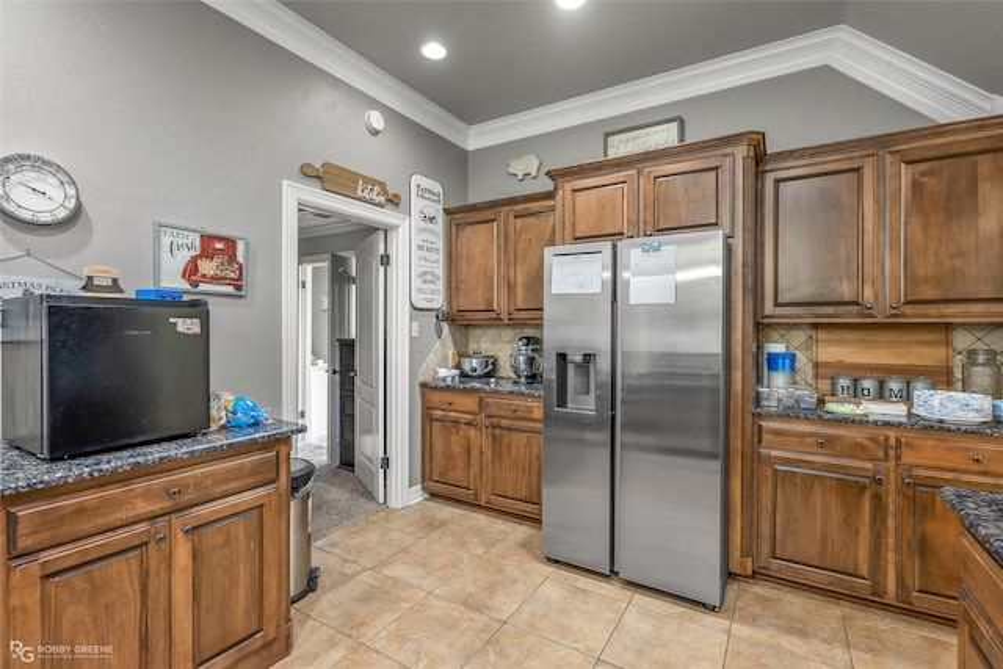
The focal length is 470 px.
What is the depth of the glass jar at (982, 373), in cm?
231.4
